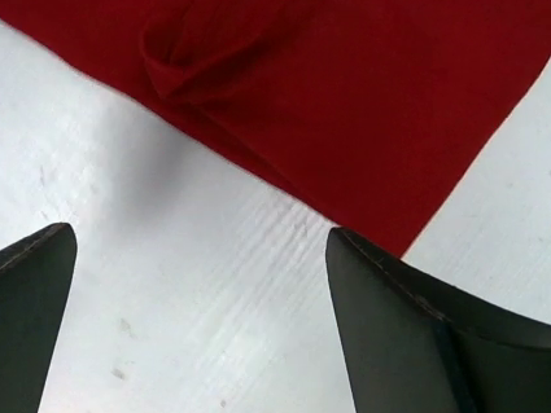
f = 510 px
Question: What distance separates the surface at [103, 201] from the camera? Reply in plain English.
Answer: The surface at [103, 201] appears at a camera distance of 26.3 centimetres.

Question: Of the two, the surface at [230, 308] and the surface at [237, 88], which is closest to the camera? Reply in plain English.
Answer: Measured from the camera, the closer of the surface at [230, 308] and the surface at [237, 88] is the surface at [237, 88].

Question: Tell me how far into the scene the surface at [361, 312] sits, measured from the camera. Reply in plain English.
Answer: The image puts the surface at [361, 312] at a depth of 12.3 centimetres.

Question: Identify the one closer to the camera: the surface at [230, 105] or the surface at [409, 316]. Reply in plain English.
Answer: Of the two, the surface at [230, 105] and the surface at [409, 316], the one nearest the camera is the surface at [409, 316].

Question: I'm wondering how far the surface at [237, 88] is from the surface at [381, 356]. Reply in plain English.
Answer: distance from the surface at [381, 356] to the surface at [237, 88] is roughly 16.5 centimetres

